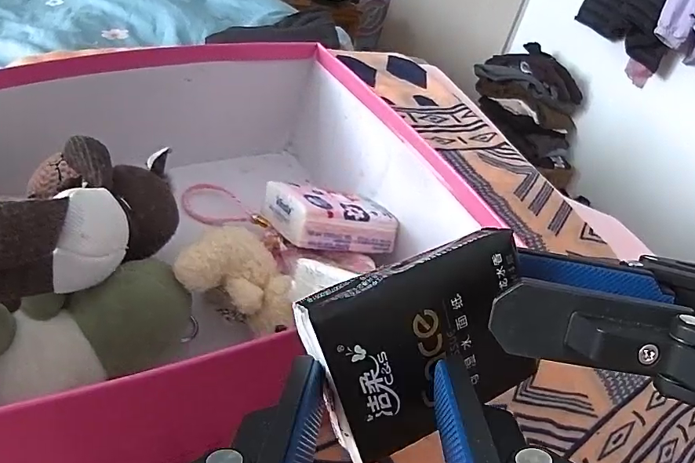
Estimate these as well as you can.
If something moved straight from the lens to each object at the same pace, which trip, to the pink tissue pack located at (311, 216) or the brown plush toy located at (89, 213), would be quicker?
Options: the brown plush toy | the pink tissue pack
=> the brown plush toy
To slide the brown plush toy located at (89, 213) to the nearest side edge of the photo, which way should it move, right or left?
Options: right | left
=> left
